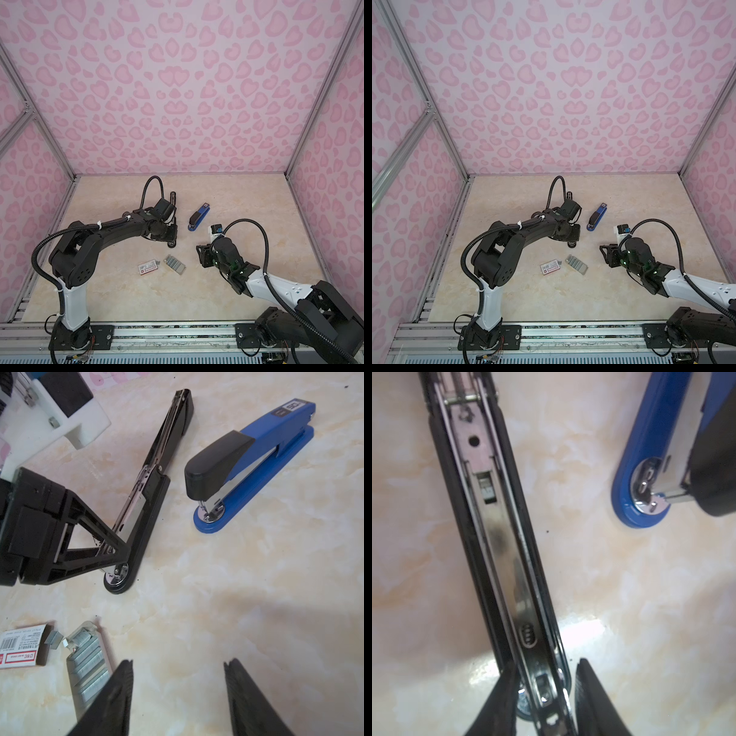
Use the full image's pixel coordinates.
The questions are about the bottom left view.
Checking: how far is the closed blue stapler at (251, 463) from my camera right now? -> 18.7 centimetres
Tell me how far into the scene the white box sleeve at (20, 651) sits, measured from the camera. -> 22.0 centimetres
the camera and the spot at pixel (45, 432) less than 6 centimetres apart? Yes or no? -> no
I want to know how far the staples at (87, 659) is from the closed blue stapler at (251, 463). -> 23.0 centimetres
